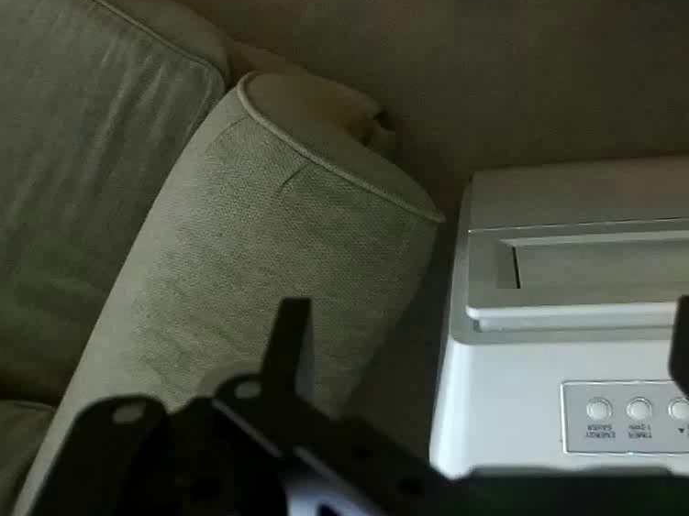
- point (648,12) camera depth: 1128 millimeters.
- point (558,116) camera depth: 1195 millimeters.
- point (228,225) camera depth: 600 millimeters.
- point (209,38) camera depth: 889 millimeters.
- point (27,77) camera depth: 897 millimeters.
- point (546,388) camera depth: 450 millimeters.
